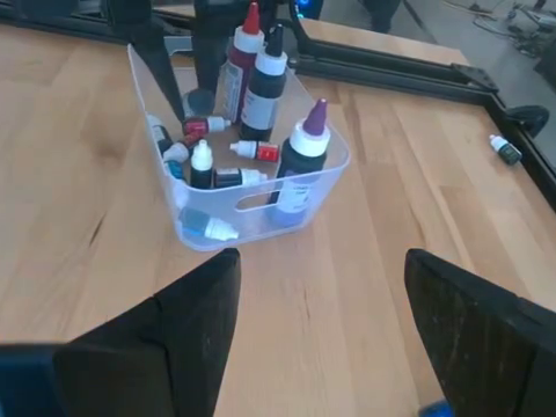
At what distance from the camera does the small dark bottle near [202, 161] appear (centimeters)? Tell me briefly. The estimated depth of the small dark bottle near [202, 161] from the camera is 31.4 centimeters.
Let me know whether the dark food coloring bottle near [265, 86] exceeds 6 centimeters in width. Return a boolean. False
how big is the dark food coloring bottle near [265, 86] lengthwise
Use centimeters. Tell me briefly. Physically, the dark food coloring bottle near [265, 86] is about 10.7 centimeters in length.
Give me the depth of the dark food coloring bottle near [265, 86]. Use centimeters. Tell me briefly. From the lens, the dark food coloring bottle near [265, 86] is about 33.1 centimeters away.
